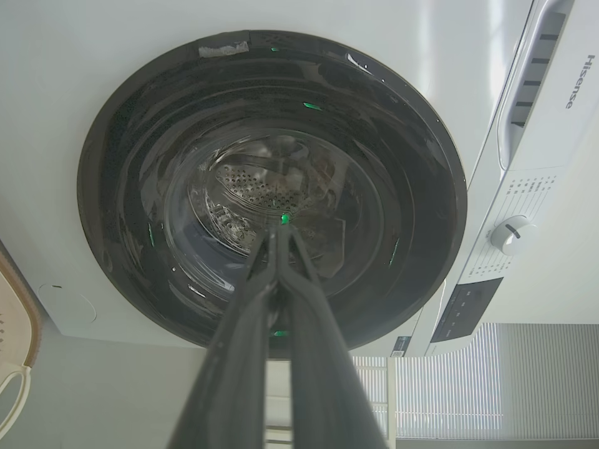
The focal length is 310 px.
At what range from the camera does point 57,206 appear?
17.00 inches

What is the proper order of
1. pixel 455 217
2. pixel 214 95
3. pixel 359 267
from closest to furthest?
pixel 214 95 → pixel 455 217 → pixel 359 267

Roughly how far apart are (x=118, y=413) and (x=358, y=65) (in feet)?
3.366

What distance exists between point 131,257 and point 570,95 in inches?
23.39

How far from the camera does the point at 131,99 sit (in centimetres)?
30.7

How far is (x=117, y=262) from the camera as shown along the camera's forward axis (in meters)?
0.433

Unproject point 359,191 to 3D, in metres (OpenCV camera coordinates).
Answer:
(0.080, -0.045, 0.411)

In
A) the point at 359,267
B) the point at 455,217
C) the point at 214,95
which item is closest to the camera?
the point at 214,95

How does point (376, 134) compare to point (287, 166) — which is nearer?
point (376, 134)

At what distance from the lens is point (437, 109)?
13.66 inches

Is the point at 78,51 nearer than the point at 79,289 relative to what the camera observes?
Yes

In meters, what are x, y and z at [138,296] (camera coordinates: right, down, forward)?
(-0.249, 0.112, 0.466)

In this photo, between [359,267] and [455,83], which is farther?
[359,267]

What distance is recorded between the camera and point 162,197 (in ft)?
1.339

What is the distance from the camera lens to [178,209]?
1.428 feet

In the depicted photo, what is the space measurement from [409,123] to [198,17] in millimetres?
241

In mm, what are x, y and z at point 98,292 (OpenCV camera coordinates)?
(-357, 121, 528)

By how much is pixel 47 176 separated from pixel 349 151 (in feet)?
1.358

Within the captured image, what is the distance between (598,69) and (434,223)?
0.242 meters

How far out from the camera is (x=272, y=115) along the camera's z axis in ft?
1.099

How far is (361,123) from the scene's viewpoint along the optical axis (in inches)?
12.89

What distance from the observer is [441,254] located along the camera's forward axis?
0.420 meters

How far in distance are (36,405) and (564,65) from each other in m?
0.984
